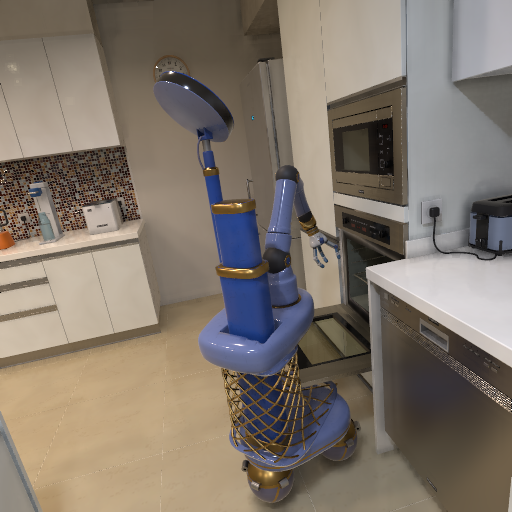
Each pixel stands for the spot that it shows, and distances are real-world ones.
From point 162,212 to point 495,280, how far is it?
2.723 m

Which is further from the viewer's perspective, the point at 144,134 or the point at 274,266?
the point at 144,134

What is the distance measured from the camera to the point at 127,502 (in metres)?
1.489

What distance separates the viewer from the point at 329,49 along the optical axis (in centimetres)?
158.9

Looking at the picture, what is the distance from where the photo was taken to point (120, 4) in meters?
2.759

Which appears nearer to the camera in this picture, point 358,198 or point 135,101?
point 358,198

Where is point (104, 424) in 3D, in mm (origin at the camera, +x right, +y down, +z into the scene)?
(-839, 933, 1963)

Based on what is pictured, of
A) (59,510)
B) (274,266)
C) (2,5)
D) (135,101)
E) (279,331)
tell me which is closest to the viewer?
(279,331)

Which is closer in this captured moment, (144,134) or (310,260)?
(310,260)

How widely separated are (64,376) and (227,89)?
261.3 centimetres

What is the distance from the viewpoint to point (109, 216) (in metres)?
2.736

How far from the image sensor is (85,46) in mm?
2488

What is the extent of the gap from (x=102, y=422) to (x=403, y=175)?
197.7 centimetres

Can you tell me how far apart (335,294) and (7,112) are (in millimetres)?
2564

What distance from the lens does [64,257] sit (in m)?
2.564

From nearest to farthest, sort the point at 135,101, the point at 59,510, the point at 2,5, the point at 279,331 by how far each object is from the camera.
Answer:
the point at 279,331, the point at 59,510, the point at 2,5, the point at 135,101

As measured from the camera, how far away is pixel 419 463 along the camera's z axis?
1.282 metres

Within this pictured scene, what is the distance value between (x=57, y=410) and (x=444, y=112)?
98.63 inches

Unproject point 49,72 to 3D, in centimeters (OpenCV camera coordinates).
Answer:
(-144.6, -128.5, 248.1)

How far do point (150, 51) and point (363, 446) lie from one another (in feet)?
10.287

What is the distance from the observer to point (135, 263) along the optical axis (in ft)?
8.813

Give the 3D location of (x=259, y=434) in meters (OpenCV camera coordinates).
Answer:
(0.013, 0.668, 1.327)

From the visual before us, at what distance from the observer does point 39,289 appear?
2.582 meters
